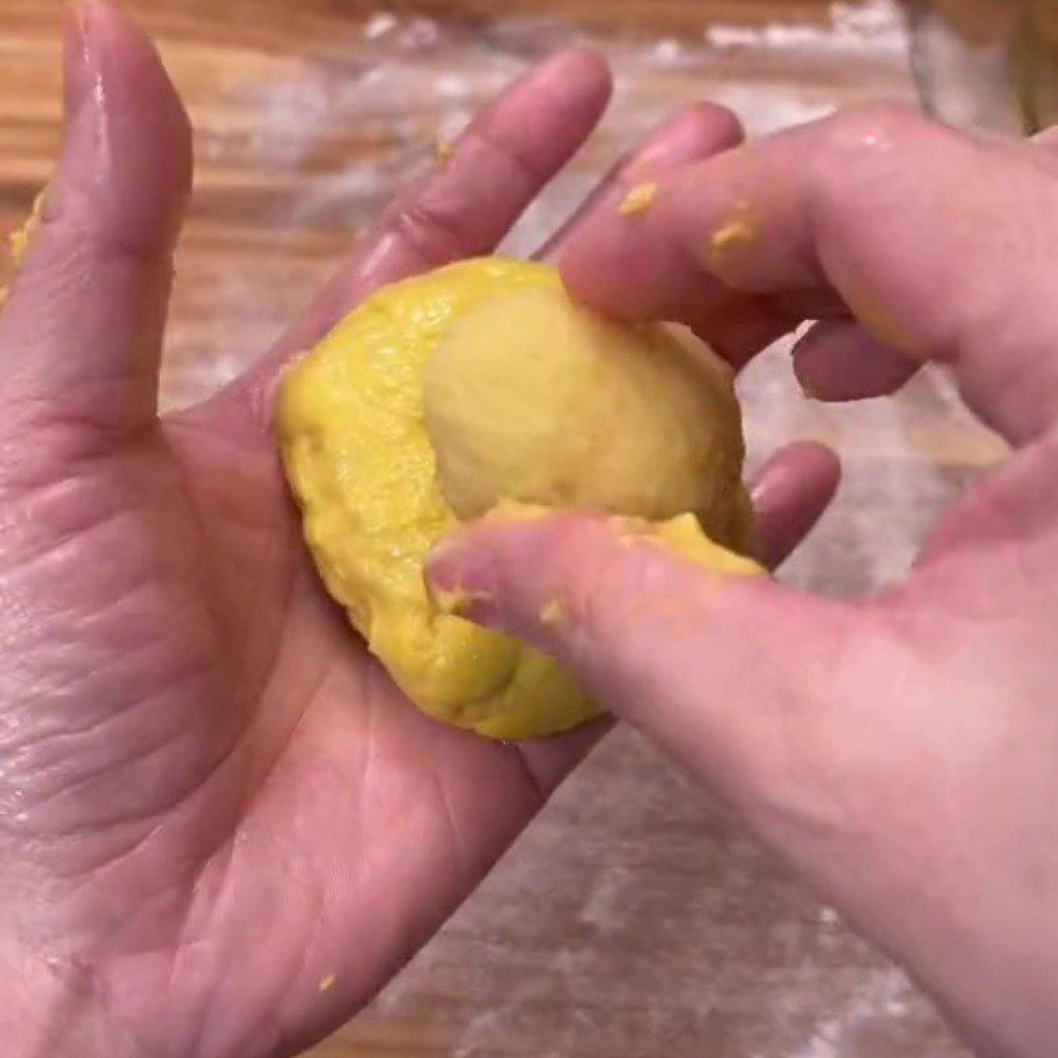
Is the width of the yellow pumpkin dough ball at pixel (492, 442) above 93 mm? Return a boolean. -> False
